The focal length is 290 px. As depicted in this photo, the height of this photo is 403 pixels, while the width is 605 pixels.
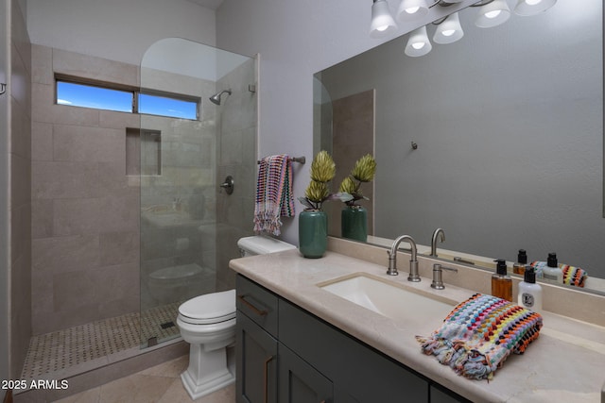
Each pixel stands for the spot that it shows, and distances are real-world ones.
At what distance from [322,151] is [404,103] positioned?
0.50 metres

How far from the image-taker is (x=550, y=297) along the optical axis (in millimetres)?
855

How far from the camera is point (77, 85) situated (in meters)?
2.32

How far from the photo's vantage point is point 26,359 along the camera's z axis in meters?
1.84

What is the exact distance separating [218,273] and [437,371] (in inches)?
81.8

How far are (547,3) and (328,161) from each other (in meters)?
0.94

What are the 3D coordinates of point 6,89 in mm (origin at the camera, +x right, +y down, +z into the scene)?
(-1539, -584, 1514)

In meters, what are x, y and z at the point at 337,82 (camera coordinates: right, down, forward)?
(0.18, -0.63, 1.55)

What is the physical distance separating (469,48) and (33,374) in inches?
107

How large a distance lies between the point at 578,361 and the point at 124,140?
2.87 m

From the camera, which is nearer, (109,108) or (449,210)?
(449,210)

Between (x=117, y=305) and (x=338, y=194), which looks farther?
(x=117, y=305)

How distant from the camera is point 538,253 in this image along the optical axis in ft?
2.98

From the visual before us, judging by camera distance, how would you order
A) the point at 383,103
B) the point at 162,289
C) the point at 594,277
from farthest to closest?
the point at 162,289 → the point at 383,103 → the point at 594,277

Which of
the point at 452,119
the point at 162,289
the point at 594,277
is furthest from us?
the point at 162,289

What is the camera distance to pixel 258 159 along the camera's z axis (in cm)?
222

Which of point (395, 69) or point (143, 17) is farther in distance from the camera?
point (143, 17)

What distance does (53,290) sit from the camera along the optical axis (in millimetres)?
2223

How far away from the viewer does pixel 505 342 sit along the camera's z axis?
596 millimetres

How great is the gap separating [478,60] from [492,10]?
0.16 meters

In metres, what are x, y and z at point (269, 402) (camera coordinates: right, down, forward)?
(-0.13, 0.78, 1.13)

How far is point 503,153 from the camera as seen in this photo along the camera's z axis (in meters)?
0.97

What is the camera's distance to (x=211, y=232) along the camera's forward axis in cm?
242
